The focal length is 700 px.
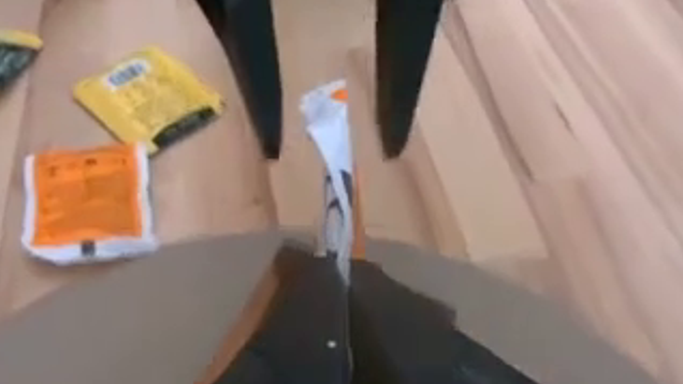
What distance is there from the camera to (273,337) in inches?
3.01

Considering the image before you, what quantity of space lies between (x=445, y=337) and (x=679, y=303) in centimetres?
31.5

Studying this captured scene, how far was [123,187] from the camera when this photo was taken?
35.1 cm

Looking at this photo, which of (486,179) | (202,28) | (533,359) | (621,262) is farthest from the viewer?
(202,28)

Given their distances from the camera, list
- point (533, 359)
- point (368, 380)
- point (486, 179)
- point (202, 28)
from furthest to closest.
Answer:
point (202, 28)
point (486, 179)
point (533, 359)
point (368, 380)

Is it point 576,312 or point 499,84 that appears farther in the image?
point 499,84

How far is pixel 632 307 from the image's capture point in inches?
13.71

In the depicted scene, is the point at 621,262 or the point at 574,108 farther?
the point at 574,108

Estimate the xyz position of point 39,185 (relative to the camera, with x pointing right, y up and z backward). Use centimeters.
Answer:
(-15.7, 0.3, -34.8)

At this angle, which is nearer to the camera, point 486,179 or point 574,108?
point 486,179

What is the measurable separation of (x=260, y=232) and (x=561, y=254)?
0.500ft

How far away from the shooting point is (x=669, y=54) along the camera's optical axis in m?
0.49

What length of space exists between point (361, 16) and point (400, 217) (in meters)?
0.18

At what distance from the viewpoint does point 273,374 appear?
68 millimetres

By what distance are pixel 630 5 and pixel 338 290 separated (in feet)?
1.68

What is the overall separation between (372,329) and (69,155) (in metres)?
0.32

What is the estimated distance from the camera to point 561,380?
314 millimetres

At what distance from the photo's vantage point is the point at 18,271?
318 mm

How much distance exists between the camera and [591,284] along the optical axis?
1.165 feet

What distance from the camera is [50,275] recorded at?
31.8cm

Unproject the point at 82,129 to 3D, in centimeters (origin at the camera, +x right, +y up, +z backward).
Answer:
(-14.8, 3.6, -38.4)

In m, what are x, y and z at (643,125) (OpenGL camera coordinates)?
(0.182, 0.041, -0.441)

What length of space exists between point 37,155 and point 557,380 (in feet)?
0.92
